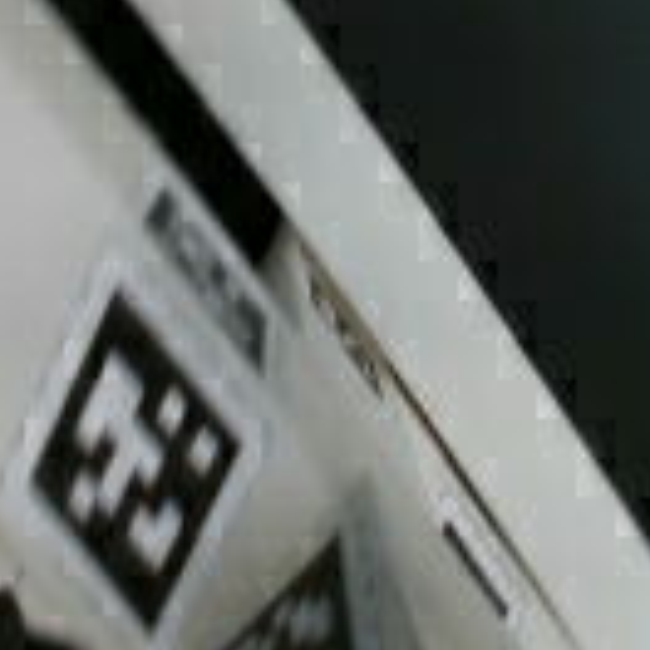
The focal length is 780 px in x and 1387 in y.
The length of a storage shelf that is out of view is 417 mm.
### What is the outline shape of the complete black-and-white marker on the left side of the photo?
The marker has a square outline that appears tilted in the view.

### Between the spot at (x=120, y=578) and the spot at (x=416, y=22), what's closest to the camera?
the spot at (x=120, y=578)

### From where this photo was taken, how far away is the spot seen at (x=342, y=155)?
6.7 inches

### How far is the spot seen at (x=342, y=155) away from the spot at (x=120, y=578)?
3.2 inches

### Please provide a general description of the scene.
The photo is a blurry close-up of pale surfaces bearing several black-and-white printed markers. A broad pale strip runs diagonally across the view, and a dark area fills the upper right.

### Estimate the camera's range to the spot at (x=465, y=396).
7.1 inches

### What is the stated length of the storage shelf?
The stated length of the storage shelf is 417 mm.

